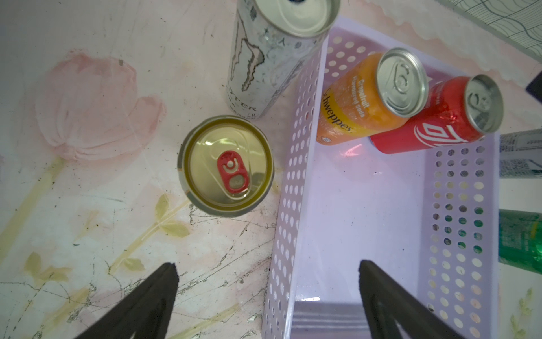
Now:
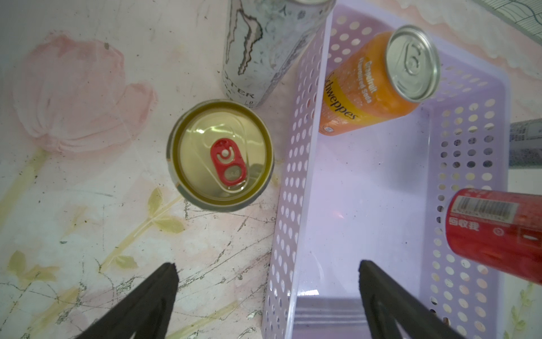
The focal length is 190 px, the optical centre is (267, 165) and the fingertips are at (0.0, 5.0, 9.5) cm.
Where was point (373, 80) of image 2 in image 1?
[365, 97]
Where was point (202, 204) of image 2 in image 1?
[209, 210]
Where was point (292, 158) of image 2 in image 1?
[292, 167]
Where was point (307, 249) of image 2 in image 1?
[306, 254]
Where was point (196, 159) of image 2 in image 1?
[204, 169]
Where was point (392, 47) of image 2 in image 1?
[382, 67]
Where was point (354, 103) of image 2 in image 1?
[349, 117]
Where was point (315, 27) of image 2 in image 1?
[311, 53]
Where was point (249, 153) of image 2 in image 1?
[252, 163]
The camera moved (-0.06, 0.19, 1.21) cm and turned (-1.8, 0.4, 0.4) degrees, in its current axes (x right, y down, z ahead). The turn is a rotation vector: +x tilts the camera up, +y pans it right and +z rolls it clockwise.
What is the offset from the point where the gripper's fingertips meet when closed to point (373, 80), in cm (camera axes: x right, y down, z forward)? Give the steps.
Same point in image 1: (365, 97)
Lens distortion: small, but non-square pixels can throw off triangulation
Depth ≈ 14.3 cm
Right of the camera ≈ 8.0 cm
Down from the camera ≈ -6.0 cm
Offset = (right, down, depth) - fingertips = (8.0, -6.0, 14.3) - (0.0, 5.0, 9.5) = (8.0, -11.0, 4.8) cm
Would the fingertips close on that exact spot? no
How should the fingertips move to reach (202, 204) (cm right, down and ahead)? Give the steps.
Same point in image 1: (209, 210)
Lens distortion: small
Corrected for the turn = (209, 210) rotated by (1.8, -0.4, -0.4) degrees = (208, 204)
Parallax in x = 208 - 202 = 6 px, too small to triangulate
Depth ≈ 10.1 cm
Right of the camera = (x - centre x) × depth / focal length = (202 - 267) × 10.1 / 190 = -3.5 cm
Down from the camera = (y - centre y) × depth / focal length = (204 - 165) × 10.1 / 190 = 2.1 cm
Offset = (right, down, depth) - fingertips = (-3.5, 2.1, 10.1) - (0.0, 5.0, 9.5) = (-3.5, -2.9, 0.6) cm
Would the fingertips close on that exact spot? no
